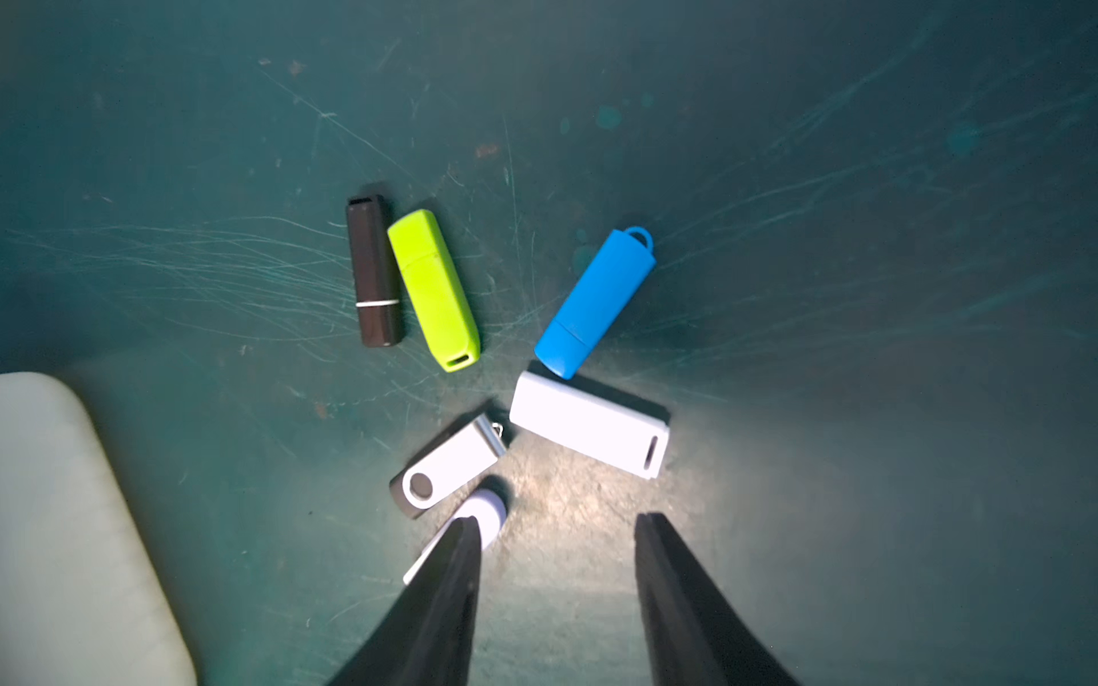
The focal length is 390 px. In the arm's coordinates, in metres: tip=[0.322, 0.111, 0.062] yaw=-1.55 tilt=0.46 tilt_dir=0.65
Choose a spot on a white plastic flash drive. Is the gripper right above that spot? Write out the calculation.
White plastic flash drive: at (585, 422)
Going straight down, the gripper lands at: (587, 462)
Offset right in the picture ~ -0.001 m
Offset up in the picture ~ 0.014 m
Picture right, in the arm's axes = (cos(yaw), sin(yaw)) = (cos(-1.55), sin(-1.55)) = (0.021, -1.000)
Picture up, in the arm's axes = (-sin(yaw), cos(yaw)) = (1.000, 0.021)
Move = offset right * picture right + offset up * picture up = -0.001 * (0.021, -1.000) + 0.014 * (1.000, 0.021) = (0.014, 0.001) m
New position = tip + move = (0.322, 0.111) + (0.014, 0.001) = (0.336, 0.112) m
Distance to move = sqrt(0.014**2 + 0.001**2) = 0.014 m
Lined up (within 0.02 m)? 0.014 < 0.02, so yes
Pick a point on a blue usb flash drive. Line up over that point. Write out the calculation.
Blue usb flash drive: at (623, 263)
Going straight down, the gripper lands at: (587, 462)
Offset right in the picture ~ 0.011 m
Offset up in the picture ~ 0.068 m
Picture right, in the arm's axes = (cos(yaw), sin(yaw)) = (cos(-1.55), sin(-1.55)) = (0.021, -1.000)
Picture up, in the arm's axes = (-sin(yaw), cos(yaw)) = (1.000, 0.021)
Move = offset right * picture right + offset up * picture up = 0.011 * (0.021, -1.000) + 0.068 * (1.000, 0.021) = (0.068, -0.010) m
New position = tip + move = (0.322, 0.111) + (0.068, -0.010) = (0.390, 0.101) m
Distance to move = sqrt(0.068**2 + (-0.010)**2) = 0.069 m
Lined up to begin with (within 0.02 m)? 0.069 >= 0.02, so no
